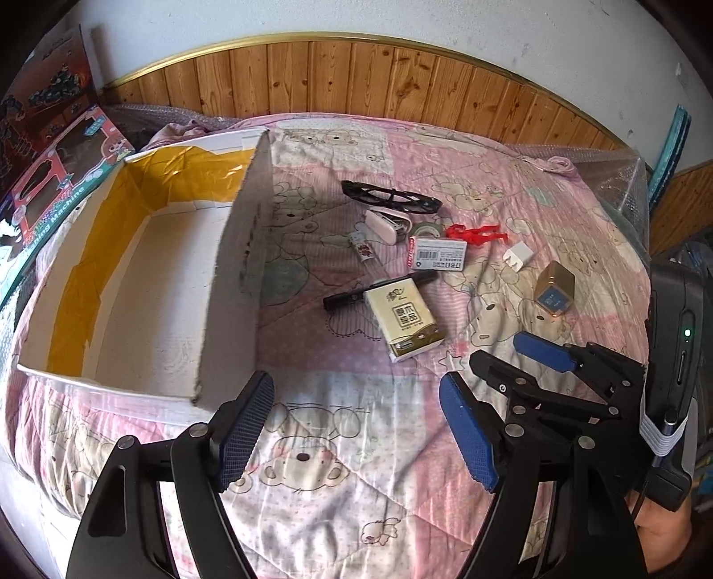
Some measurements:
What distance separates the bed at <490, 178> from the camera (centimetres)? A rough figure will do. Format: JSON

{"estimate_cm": 48}

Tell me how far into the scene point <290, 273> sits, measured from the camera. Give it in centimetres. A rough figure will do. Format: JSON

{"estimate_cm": 31}

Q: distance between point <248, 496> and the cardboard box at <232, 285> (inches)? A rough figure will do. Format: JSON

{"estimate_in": 7}

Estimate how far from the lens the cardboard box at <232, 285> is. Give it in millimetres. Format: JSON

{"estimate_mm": 182}

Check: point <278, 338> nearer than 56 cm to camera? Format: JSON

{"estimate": true}

